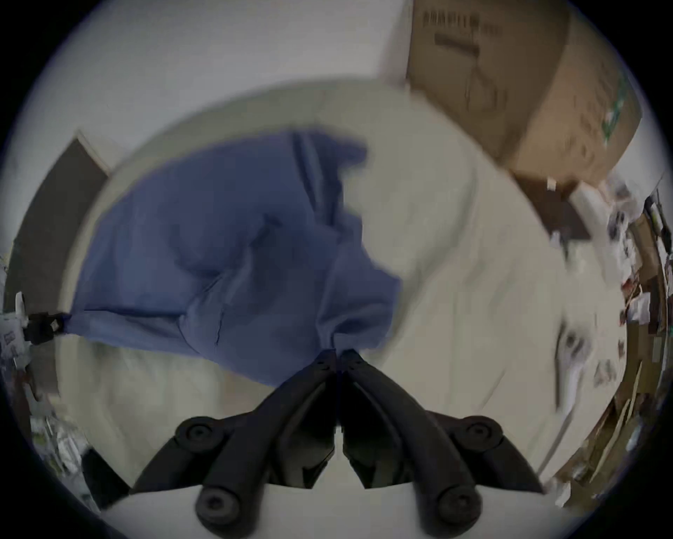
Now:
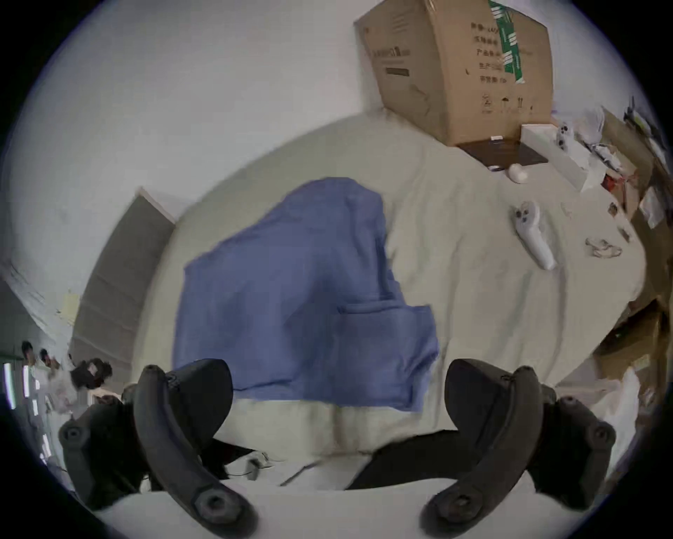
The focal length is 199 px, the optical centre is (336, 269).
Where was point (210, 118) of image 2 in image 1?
out of view
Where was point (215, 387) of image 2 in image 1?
on the gripper
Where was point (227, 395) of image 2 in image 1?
on the gripper
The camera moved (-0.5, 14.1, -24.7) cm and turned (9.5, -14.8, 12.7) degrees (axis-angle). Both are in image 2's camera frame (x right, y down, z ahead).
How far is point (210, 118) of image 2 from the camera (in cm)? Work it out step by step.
In image 1: out of view, so can't triangulate
Depth ≈ 68.1 cm
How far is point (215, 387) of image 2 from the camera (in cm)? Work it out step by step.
In image 1: it moves with the camera, so can't triangulate
Depth ≈ 6.7 cm
